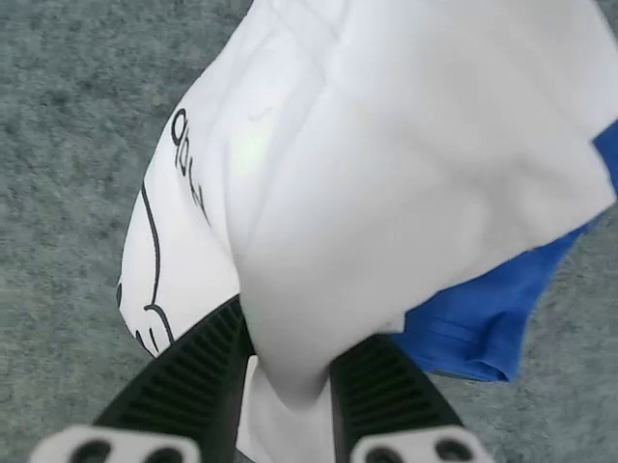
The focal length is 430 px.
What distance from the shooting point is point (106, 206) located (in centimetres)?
24.0

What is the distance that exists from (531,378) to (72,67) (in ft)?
1.097

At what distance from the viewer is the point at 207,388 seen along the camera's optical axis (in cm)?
9.1

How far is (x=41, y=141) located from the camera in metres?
0.229

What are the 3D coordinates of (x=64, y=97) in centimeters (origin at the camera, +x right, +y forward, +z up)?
(-13.3, 22.8, 7.0)

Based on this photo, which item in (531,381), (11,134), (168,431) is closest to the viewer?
(168,431)

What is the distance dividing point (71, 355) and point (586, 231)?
0.321 m

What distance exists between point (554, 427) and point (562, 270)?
0.374 ft

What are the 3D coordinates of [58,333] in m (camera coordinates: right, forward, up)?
(-0.147, 0.248, -0.058)

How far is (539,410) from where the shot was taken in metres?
0.300

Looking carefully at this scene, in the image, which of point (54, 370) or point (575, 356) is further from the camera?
point (575, 356)

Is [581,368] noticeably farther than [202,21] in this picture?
Yes

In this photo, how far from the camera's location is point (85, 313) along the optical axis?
248 millimetres

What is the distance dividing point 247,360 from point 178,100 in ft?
0.573

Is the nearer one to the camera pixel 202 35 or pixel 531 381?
pixel 202 35

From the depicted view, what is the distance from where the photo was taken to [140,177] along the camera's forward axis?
0.240m

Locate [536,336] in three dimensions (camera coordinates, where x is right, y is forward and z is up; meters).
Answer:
(0.144, 0.289, -0.069)

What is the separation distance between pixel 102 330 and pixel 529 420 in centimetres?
28.3

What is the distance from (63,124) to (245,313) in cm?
17.9

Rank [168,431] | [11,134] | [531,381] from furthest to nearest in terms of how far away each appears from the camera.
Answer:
[531,381], [11,134], [168,431]

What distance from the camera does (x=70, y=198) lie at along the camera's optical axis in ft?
0.776

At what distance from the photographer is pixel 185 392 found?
0.291ft

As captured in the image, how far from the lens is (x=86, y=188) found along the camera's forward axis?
0.237 meters
